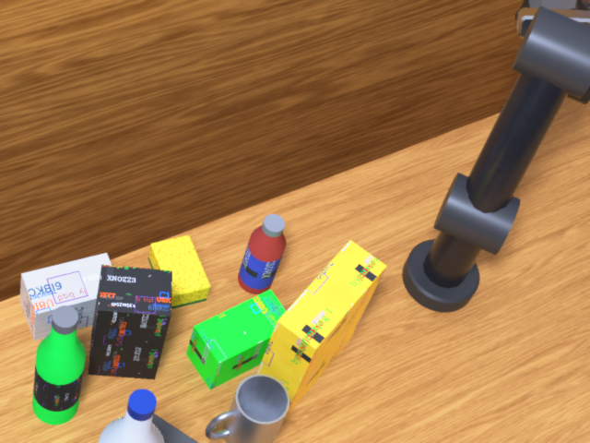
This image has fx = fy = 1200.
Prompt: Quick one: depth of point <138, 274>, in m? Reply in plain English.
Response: Looks like 1.52 metres.

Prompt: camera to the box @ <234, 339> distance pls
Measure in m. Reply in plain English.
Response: 1.61 metres or so.

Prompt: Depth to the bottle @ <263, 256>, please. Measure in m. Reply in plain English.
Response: 1.67 metres.

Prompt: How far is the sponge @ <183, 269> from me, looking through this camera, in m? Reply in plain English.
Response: Around 1.70 metres.

